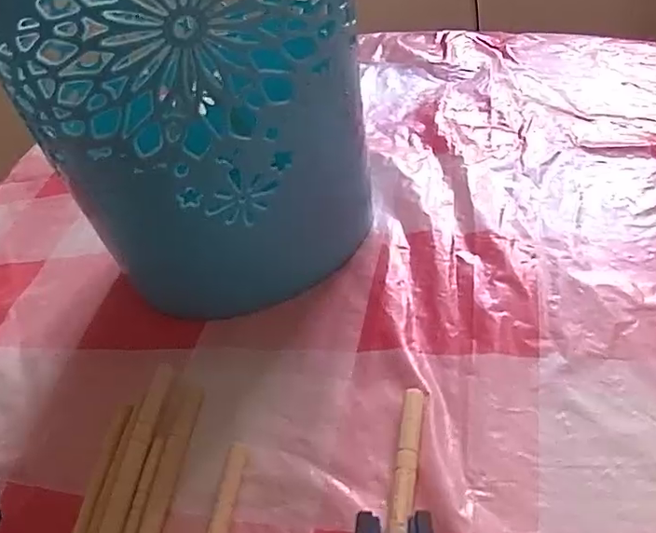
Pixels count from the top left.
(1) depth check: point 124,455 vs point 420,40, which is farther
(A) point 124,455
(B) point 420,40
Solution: (B)
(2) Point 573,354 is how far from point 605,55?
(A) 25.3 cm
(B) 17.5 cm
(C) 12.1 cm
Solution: (A)
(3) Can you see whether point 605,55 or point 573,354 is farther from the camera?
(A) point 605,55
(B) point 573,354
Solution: (A)
